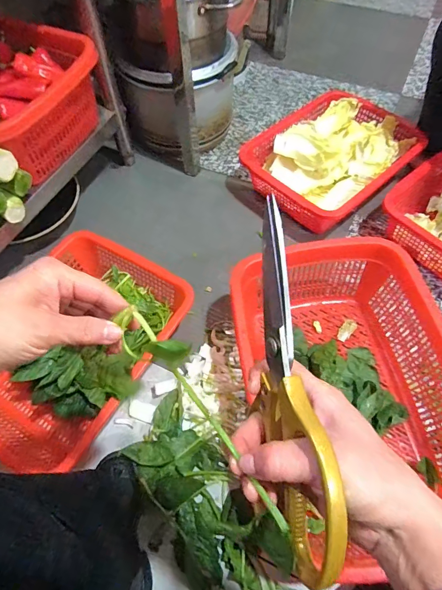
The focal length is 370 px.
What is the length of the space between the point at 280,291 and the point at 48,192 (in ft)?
2.675

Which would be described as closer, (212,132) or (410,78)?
(212,132)

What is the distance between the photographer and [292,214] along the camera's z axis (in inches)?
37.07

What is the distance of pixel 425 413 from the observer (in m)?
0.710

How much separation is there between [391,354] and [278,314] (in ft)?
2.081

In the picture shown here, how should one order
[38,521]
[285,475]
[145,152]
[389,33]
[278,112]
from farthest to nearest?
[389,33] → [278,112] → [145,152] → [38,521] → [285,475]

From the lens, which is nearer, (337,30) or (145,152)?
(145,152)

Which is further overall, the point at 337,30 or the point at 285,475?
the point at 337,30

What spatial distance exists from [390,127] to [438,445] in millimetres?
779

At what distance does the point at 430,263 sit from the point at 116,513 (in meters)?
0.838

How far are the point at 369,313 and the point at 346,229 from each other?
272 mm

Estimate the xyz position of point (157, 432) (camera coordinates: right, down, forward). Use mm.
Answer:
(-122, 264, 712)

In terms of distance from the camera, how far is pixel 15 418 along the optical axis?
2.374 ft

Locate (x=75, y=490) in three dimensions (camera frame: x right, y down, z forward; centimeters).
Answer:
(-19.6, 26.4, 50.2)

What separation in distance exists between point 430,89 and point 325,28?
1034 millimetres

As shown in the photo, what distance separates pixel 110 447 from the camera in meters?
0.721

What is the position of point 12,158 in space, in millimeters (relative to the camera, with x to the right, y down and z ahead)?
(-393, -258, 699)

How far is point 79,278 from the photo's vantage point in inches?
10.30

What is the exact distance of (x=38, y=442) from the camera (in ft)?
2.272

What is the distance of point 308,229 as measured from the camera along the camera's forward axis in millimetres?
974

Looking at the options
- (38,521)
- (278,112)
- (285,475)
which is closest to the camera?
(285,475)

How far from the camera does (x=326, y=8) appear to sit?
1.629 m

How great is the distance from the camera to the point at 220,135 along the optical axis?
1.129 m
